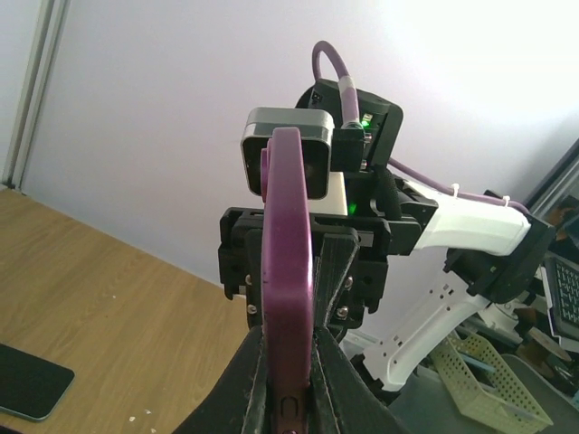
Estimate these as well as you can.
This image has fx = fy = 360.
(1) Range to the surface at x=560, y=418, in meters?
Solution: 0.853 m
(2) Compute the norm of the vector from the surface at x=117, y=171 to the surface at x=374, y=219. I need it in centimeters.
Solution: 69.1 cm
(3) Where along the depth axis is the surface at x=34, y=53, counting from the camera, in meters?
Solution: 0.656 m
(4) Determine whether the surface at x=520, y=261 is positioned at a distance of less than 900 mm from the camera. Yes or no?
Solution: Yes
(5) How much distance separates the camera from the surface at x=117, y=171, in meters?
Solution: 0.756 m
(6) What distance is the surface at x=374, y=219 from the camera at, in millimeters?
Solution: 216 mm
